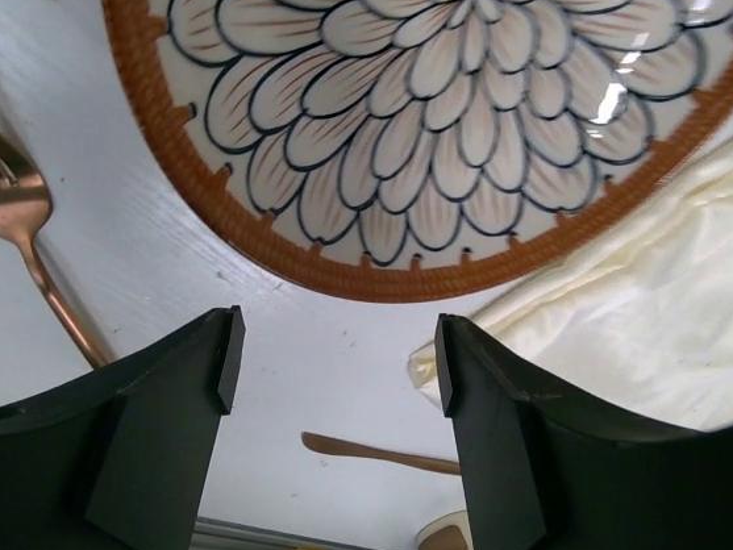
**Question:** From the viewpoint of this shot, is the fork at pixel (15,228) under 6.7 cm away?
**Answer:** No

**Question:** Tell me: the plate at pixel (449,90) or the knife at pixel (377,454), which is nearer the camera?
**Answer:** plate

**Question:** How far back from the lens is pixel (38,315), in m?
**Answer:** 0.190

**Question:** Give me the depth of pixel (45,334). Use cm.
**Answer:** 19.8

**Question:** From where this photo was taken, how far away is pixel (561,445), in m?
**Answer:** 0.065

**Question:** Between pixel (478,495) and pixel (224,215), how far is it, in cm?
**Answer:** 9.6

